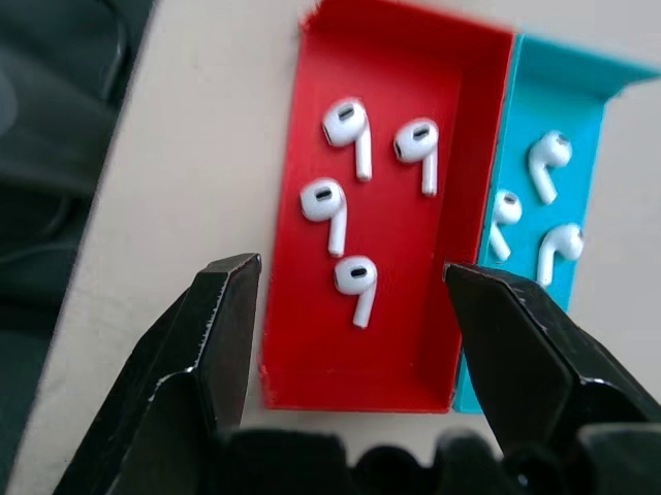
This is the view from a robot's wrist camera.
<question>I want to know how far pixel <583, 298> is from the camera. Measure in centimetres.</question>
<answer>19.7 centimetres.</answer>
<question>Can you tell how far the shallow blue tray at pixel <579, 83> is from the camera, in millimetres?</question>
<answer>179 millimetres.</answer>
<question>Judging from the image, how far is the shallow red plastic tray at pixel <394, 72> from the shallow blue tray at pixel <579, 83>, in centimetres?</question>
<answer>8.5 centimetres.</answer>
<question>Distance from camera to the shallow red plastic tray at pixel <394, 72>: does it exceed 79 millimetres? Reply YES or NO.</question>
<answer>YES.</answer>
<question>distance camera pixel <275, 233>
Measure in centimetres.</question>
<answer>16.8 centimetres.</answer>
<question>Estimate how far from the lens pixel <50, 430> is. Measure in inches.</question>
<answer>6.2 inches.</answer>
